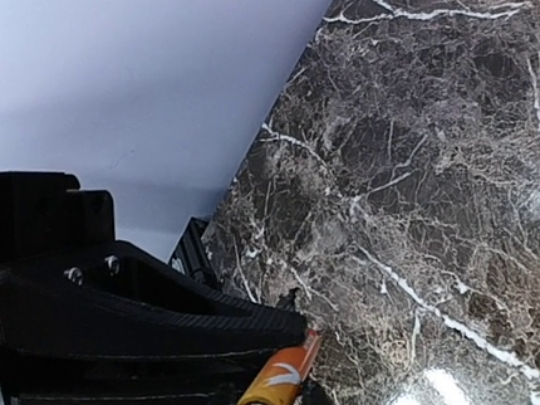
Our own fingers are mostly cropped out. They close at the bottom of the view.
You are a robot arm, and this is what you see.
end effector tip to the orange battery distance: 18mm.
